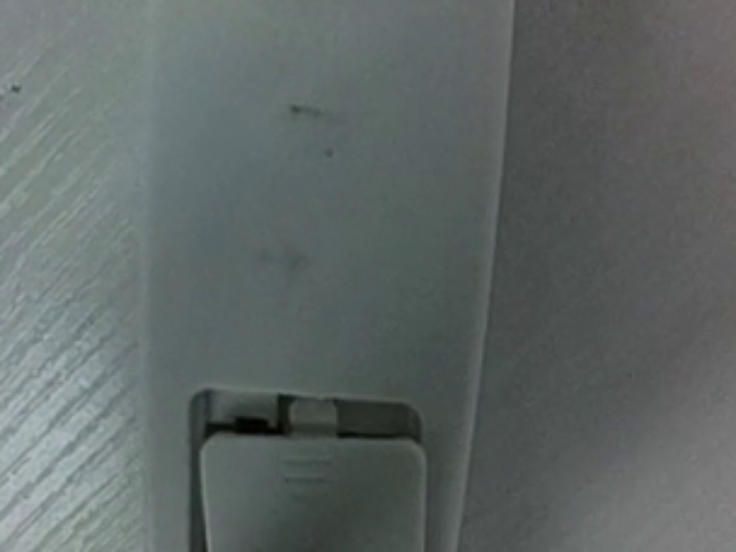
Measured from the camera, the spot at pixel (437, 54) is eight centimetres away.
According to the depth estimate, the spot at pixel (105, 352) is ten centimetres from the camera.
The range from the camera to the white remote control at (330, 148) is eight centimetres.
